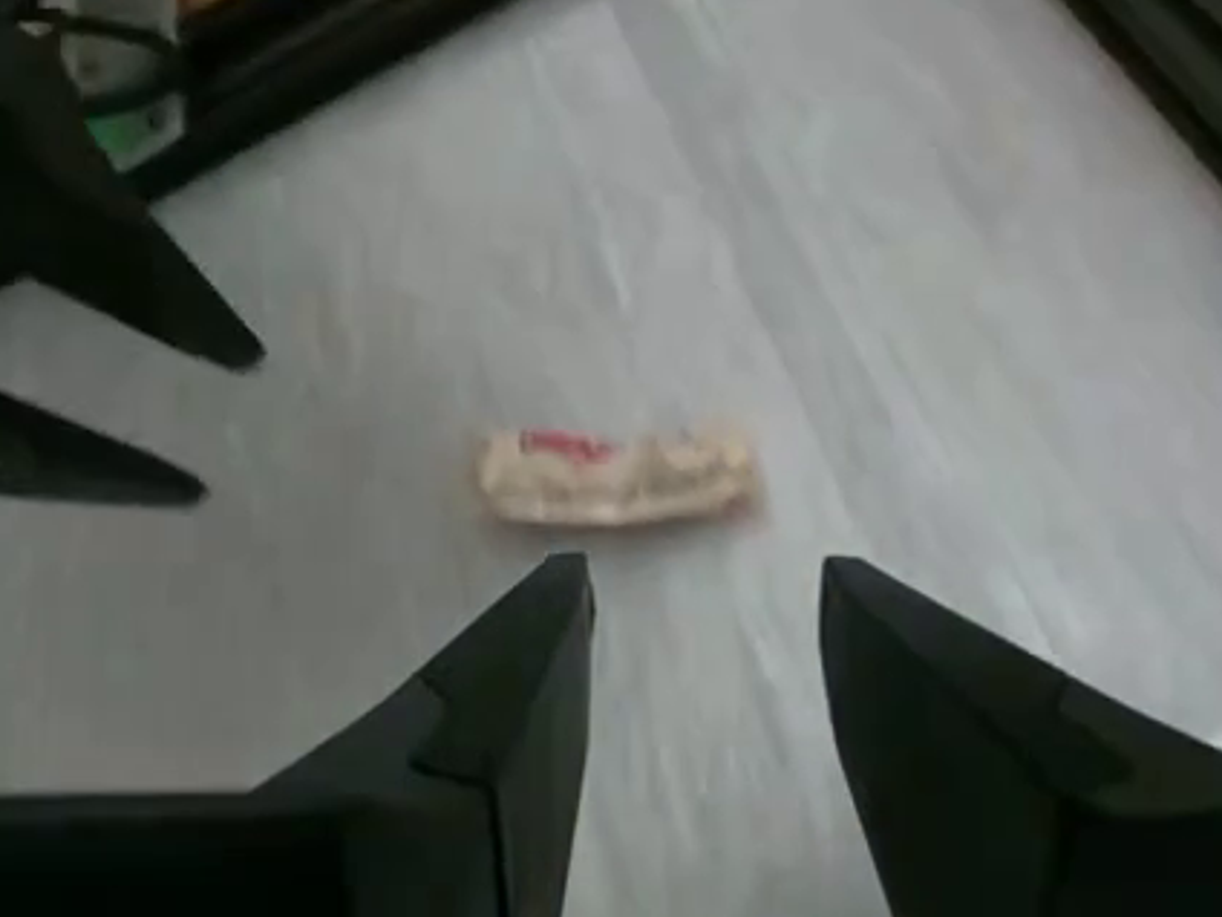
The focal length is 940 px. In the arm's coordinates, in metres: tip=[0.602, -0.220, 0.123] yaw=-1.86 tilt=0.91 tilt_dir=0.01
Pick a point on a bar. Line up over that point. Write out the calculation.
Bar: at (621, 480)
Where the gripper would land: (847, 756)
Error right in the picture ≈ -0.046 m
Error up in the picture ≈ 0.068 m
Picture right, in the arm's axes = (cos(yaw), sin(yaw)) = (cos(-1.86), sin(-1.86)) = (-0.285, -0.958)
Picture up, in the arm's axes = (-sin(yaw), cos(yaw)) = (0.958, -0.285)
Move = error right · picture right + error up · picture up = -0.046 · (-0.285, -0.958) + 0.068 · (0.958, -0.285) = (0.078, 0.025) m
Target = tip + move = (0.602, -0.220) + (0.078, 0.025) = (0.680, -0.195) m
Distance to move = √(0.078² + 0.025²) = 0.082 m
Lined up before the move (within 0.02 m)? 0.082 ≥ 0.02, so no
